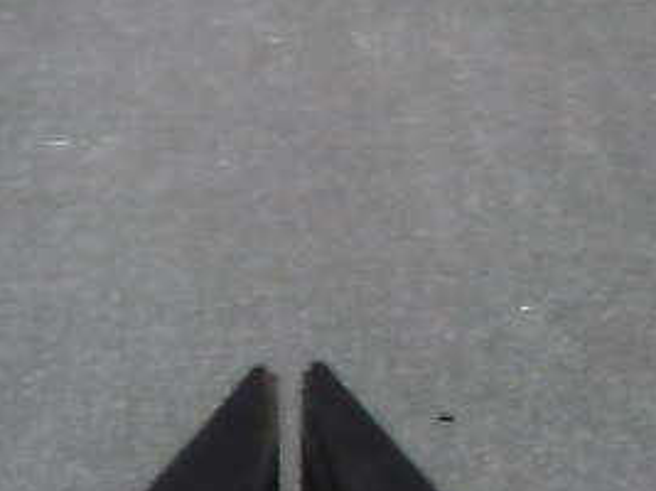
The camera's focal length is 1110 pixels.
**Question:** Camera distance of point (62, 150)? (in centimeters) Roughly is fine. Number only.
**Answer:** 36

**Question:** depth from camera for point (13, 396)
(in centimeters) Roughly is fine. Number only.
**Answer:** 28

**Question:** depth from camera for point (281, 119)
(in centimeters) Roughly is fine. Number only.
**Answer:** 38

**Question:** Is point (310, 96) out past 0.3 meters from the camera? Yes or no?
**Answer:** Yes

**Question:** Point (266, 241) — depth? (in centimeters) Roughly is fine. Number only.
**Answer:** 33

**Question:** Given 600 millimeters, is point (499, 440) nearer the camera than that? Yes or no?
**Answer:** Yes

